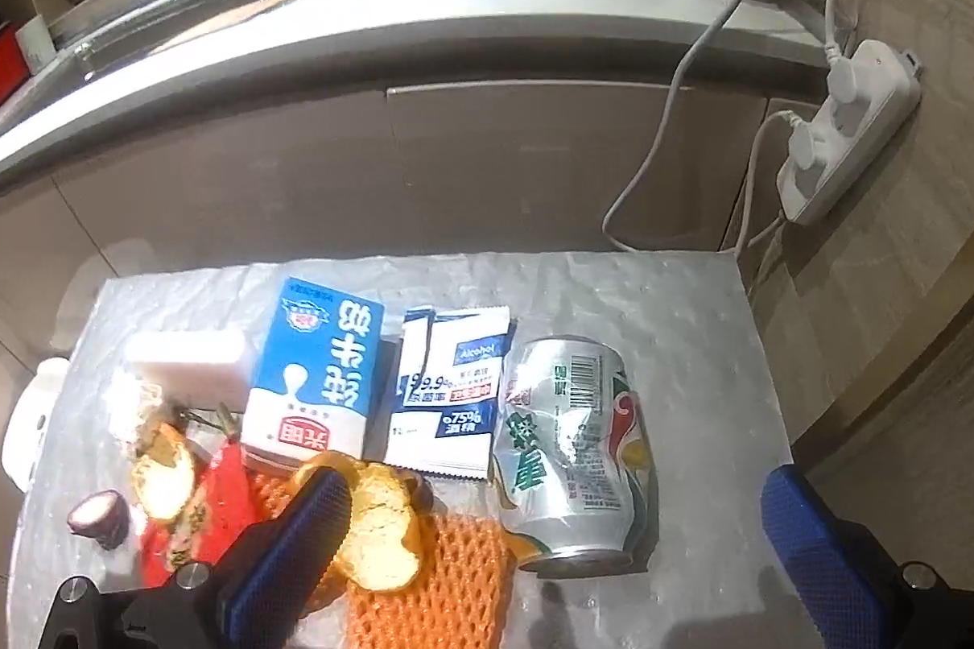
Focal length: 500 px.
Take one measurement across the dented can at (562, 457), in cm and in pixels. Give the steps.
True size ≈ 7.9 cm
Edges: (491, 462), (651, 451)
Size in pixels = √((651 - 491)² + (462 - 451)²) = 160 px
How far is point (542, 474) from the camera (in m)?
0.21
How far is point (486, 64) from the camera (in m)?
0.32
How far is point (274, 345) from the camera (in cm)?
23.9
